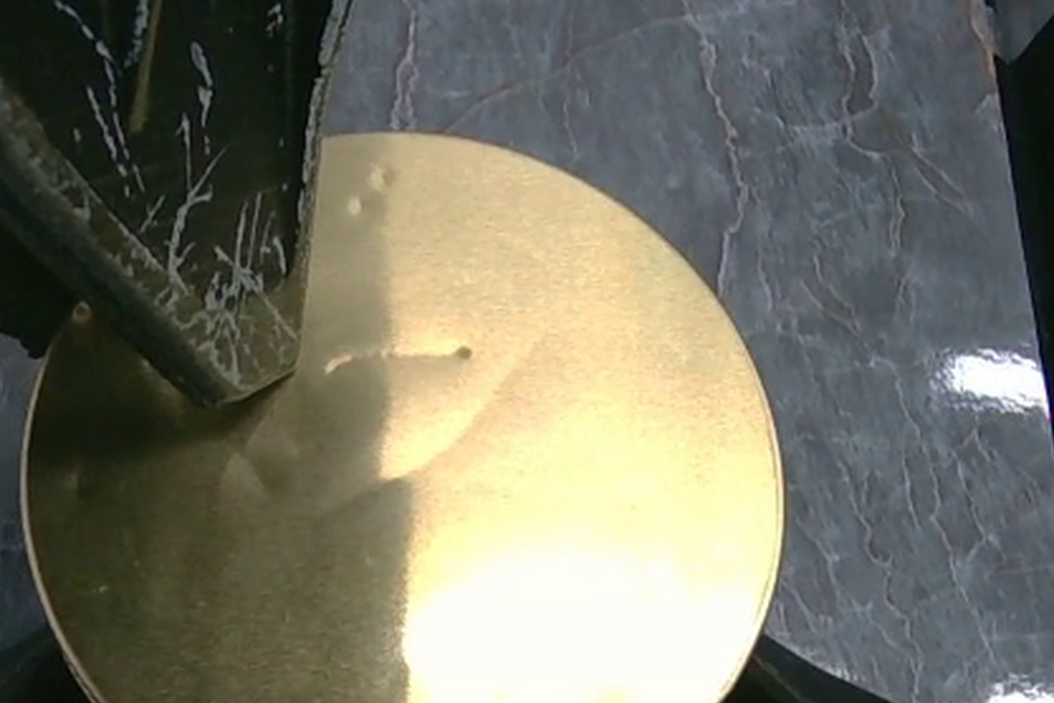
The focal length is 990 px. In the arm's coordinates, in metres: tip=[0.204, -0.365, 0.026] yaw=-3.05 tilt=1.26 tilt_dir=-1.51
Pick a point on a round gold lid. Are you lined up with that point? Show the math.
Round gold lid: at (410, 603)
Spot straight below the gripper: (396, 617)
Offset right in the picture ~ -0.003 m
Offset up in the picture ~ -0.012 m
Picture right, in the arm's axes = (cos(yaw), sin(yaw)) = (cos(-3.05), sin(-3.05)) = (-0.996, -0.091)
Picture up, in the arm's axes = (-sin(yaw), cos(yaw)) = (0.091, -0.996)
Move = offset right * picture right + offset up * picture up = -0.003 * (-0.996, -0.091) + (-0.012) * (0.091, -0.996) = (0.002, 0.012) m
New position = tip + move = (0.204, -0.365) + (0.002, 0.012) = (0.206, -0.353) m
Distance to move = sqrt(0.002**2 + 0.012**2) = 0.012 m
Lined up (within 0.02 m)? 0.012 < 0.02, so yes
